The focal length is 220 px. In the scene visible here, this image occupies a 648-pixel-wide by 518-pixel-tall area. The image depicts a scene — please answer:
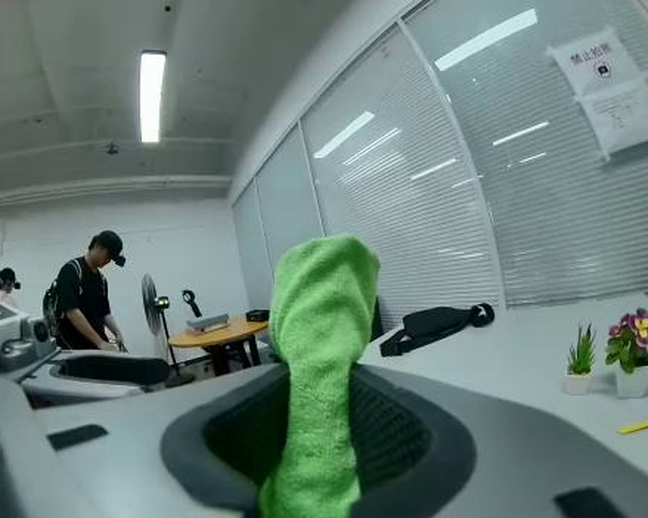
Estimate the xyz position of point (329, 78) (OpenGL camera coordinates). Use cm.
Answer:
(4.6, 128.6, -132.7)

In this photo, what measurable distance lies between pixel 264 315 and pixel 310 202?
101.6 cm

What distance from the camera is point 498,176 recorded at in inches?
29.64

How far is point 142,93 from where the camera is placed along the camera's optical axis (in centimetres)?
128.9

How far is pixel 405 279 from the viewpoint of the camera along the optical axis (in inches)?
46.72

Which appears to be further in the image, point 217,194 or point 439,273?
point 217,194

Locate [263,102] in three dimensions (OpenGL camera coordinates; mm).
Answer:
(-679, 1765, -2149)

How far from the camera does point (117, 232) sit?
8.258 ft

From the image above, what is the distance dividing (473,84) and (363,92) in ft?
2.208

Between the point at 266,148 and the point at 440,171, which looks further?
the point at 266,148

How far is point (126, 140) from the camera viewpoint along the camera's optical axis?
6.605 ft

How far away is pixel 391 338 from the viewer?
0.748 m

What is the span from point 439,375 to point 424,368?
2.49 inches

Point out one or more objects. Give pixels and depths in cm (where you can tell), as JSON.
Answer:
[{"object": "cloth", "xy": [318, 397], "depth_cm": 9.0}, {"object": "person", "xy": [89, 289]}]

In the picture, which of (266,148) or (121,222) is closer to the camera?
(266,148)

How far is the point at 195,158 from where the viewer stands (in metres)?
3.047

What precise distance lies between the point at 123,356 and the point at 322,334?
21.1 cm

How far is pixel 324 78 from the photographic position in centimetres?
139.4
